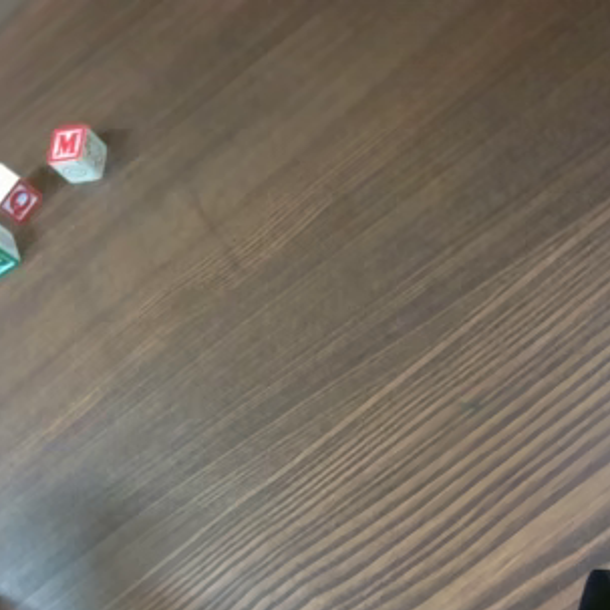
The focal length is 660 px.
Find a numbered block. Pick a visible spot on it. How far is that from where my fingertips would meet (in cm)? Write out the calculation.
Where the fingertips would meet: at (260, 599), depth ≈ 9.5 cm
Numbered block: at (77, 149), depth ≈ 48.4 cm
Ahead = object depth − fingertip depth = 48.4 − 9.5 = 38.9 cm
Right of the fingertips ≈ -13.7 cm
Down from the fingertips ≈ -19.1 cm
Straight-line distance = √(ahead² + right² + down²) = √(38.9² + (-13.7)² + (-19.1)²) = 45.5 cm
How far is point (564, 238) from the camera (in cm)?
37.8
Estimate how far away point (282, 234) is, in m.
0.440
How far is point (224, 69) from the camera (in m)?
0.498
